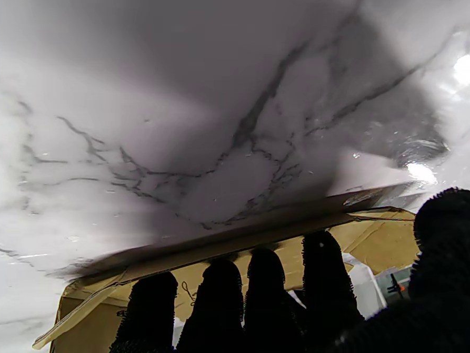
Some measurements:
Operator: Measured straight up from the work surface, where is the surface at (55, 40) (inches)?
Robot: around 0.0 in
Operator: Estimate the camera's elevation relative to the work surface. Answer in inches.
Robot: around 1.8 in
